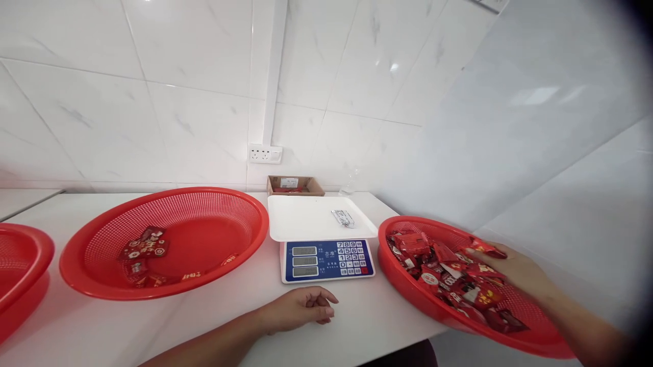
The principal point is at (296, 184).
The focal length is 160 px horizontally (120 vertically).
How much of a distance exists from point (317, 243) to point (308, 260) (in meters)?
0.053

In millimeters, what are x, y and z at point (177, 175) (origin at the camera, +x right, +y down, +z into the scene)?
(-430, -41, 582)

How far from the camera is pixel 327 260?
38.7cm

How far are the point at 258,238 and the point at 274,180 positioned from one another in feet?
1.287

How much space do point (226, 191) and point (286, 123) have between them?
0.357 m

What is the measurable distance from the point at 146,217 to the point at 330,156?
66.3cm

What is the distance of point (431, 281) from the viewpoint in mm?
376

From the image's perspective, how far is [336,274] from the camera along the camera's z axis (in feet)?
1.243

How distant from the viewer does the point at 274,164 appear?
63.5 centimetres

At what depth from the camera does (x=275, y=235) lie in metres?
0.379

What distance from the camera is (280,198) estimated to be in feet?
1.717

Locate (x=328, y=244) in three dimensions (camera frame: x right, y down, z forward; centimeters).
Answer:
(8.3, 20.0, 40.7)

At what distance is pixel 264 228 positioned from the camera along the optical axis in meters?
0.369

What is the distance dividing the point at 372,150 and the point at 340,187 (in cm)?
25.5

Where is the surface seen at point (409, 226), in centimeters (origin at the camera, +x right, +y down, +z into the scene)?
(37.0, 18.4, 52.7)

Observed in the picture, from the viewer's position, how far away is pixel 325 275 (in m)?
0.373

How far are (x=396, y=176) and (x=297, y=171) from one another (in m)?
0.462

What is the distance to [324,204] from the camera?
52.6cm
